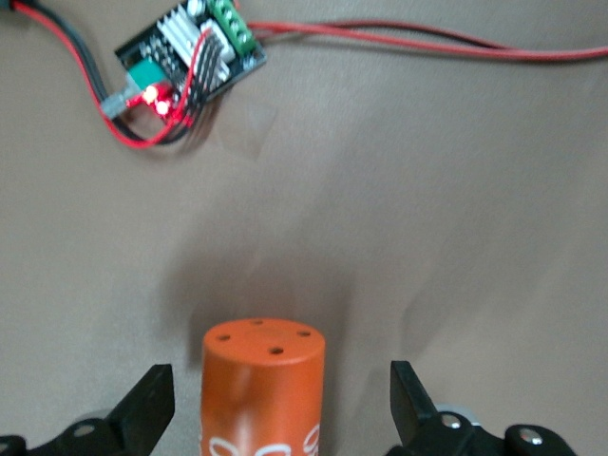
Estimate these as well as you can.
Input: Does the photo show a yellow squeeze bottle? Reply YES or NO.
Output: NO
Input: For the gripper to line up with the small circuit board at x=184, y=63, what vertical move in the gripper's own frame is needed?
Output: up by 0.129 m
